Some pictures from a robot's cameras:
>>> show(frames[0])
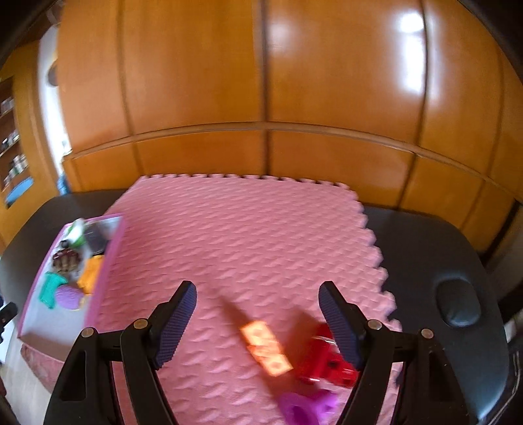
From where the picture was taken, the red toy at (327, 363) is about 16 cm away.
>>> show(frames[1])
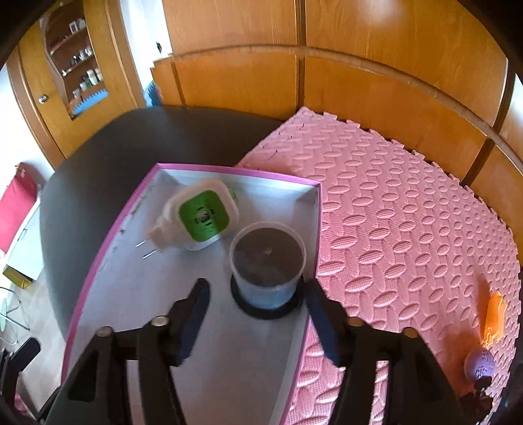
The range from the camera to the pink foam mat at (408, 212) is 19 cm.
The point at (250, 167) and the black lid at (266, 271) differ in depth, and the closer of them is the black lid at (266, 271).
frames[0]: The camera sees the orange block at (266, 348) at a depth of 19 cm.
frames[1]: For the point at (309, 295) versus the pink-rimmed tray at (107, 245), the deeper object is the pink-rimmed tray at (107, 245).
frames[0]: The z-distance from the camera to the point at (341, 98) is 34 cm.
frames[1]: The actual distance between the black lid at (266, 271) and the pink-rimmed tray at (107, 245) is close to 16 cm.
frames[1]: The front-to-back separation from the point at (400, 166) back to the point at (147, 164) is 9 cm.
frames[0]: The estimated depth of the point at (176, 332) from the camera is 8 cm.
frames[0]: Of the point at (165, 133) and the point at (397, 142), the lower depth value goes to the point at (397, 142).
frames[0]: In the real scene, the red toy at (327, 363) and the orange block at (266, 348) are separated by 7 cm, point to point.
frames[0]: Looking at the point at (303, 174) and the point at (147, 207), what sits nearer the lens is the point at (147, 207).
